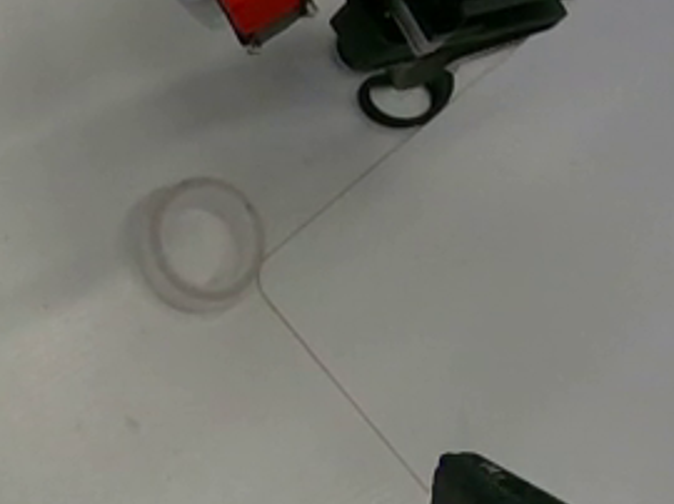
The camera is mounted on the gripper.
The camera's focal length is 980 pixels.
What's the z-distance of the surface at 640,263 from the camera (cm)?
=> roughly 49.9 centimetres
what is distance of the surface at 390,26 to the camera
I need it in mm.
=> roughly 320 millimetres
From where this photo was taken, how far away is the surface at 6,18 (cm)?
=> roughly 39.8 centimetres
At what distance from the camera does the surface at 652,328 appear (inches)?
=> roughly 19.3 inches
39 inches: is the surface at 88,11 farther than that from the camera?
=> no
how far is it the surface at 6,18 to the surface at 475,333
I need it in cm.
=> roughly 24.1 centimetres
